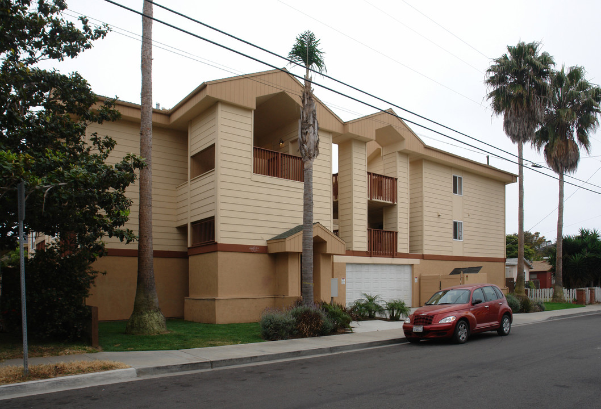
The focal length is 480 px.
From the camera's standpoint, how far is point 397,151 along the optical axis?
24.2 meters

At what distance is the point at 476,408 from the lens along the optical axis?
20.6ft

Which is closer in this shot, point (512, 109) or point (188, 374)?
point (188, 374)

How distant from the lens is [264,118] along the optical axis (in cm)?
2111

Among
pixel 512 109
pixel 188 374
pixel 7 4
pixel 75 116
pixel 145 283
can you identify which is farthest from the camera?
pixel 512 109

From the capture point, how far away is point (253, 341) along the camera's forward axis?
1268 centimetres

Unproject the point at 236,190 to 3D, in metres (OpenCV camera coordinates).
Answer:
(-2.37, -0.51, 17.50)

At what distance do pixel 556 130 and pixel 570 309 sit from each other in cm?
1089

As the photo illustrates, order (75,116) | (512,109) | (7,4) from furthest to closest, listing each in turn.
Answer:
(512,109) → (75,116) → (7,4)

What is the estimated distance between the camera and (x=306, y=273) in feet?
47.0

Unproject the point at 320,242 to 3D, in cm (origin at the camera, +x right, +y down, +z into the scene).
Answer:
(79, 148, 1867)

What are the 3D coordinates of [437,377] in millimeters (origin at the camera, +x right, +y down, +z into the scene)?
(2358, 2985, 8203)

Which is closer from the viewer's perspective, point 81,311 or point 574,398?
point 574,398

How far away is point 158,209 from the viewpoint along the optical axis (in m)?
19.5

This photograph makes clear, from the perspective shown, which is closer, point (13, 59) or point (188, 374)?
point (188, 374)

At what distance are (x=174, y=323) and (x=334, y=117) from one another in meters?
10.8

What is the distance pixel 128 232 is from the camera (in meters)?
12.5

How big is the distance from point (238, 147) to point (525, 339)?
1138cm

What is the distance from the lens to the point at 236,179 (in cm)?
1758

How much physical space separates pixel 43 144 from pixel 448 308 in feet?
36.6

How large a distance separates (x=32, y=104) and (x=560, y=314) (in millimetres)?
22555

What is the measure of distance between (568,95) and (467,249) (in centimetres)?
1123

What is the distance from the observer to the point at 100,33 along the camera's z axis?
503 inches
